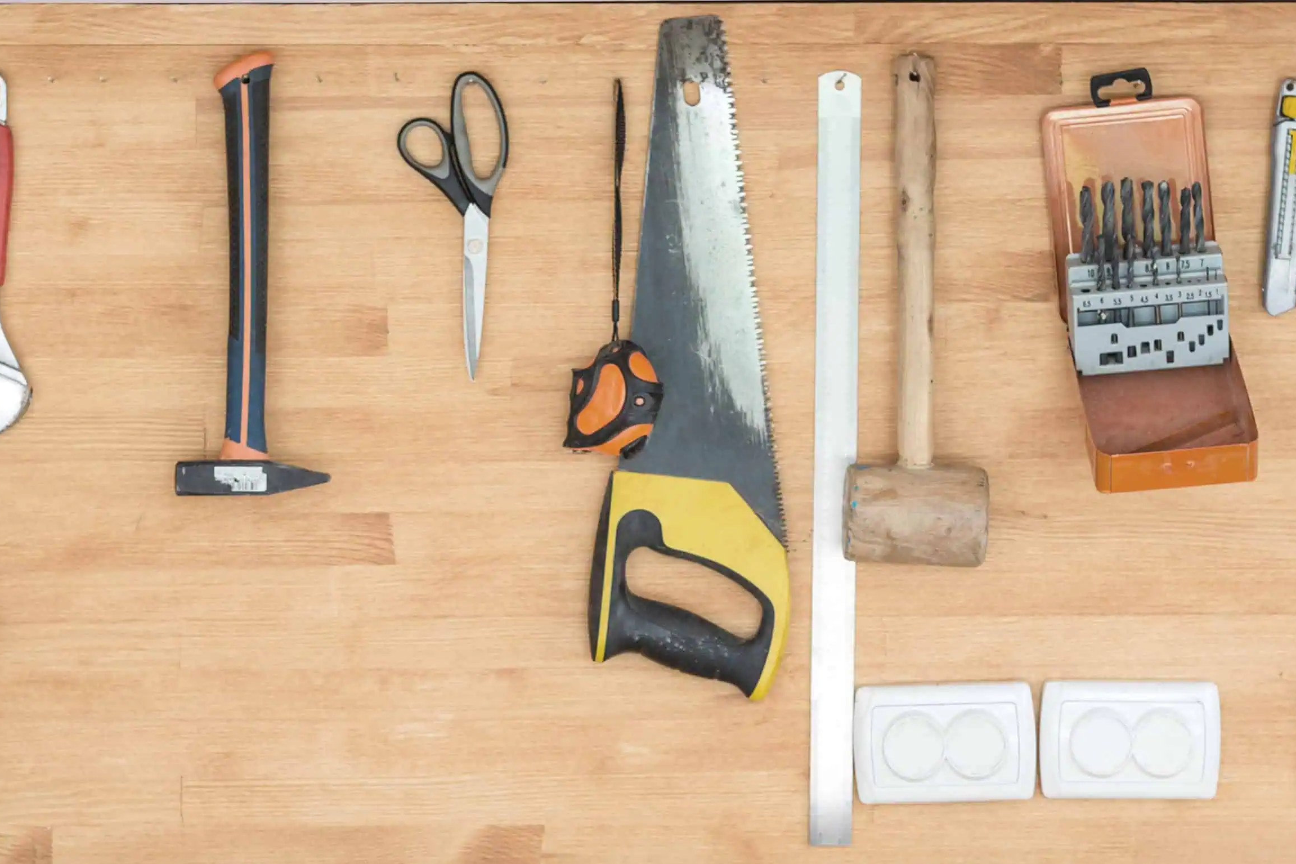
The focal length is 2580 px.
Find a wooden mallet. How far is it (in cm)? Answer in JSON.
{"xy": [916, 483], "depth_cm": 172.9}
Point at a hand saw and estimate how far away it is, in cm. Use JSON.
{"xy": [698, 390], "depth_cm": 174.8}
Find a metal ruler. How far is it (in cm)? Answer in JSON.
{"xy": [834, 459], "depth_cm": 175.2}
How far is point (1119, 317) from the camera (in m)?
1.71
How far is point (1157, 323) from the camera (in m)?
1.71
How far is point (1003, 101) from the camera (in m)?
1.75
